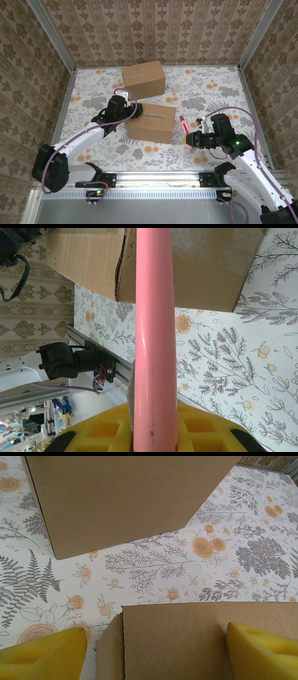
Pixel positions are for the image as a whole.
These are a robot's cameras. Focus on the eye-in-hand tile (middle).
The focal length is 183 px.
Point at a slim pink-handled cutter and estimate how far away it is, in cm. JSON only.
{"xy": [156, 344], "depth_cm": 5.1}
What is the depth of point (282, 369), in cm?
18.9
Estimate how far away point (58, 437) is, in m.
0.062
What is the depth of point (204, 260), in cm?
16.5
